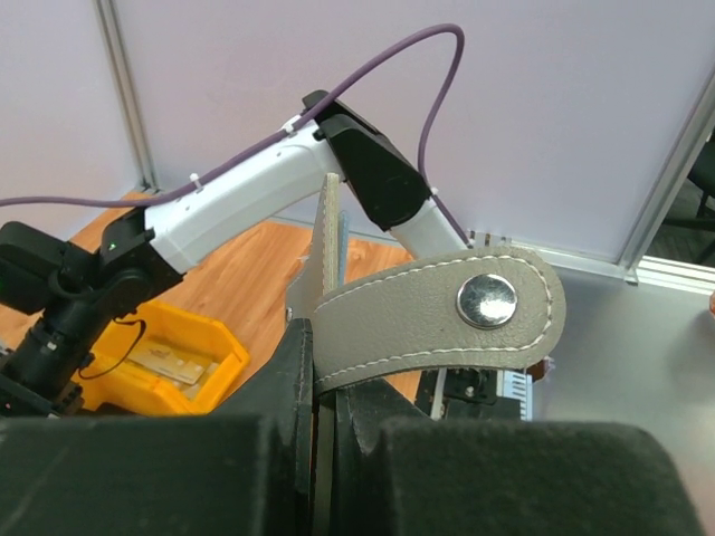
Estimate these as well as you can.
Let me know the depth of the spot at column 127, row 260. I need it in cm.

40.9 centimetres.

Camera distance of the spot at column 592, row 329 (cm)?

79.3 centimetres.

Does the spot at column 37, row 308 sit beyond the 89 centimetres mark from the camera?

Nope.

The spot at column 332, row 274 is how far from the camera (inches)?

4.9 inches.

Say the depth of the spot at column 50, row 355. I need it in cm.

41.8 centimetres.

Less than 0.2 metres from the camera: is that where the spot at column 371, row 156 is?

Nope.

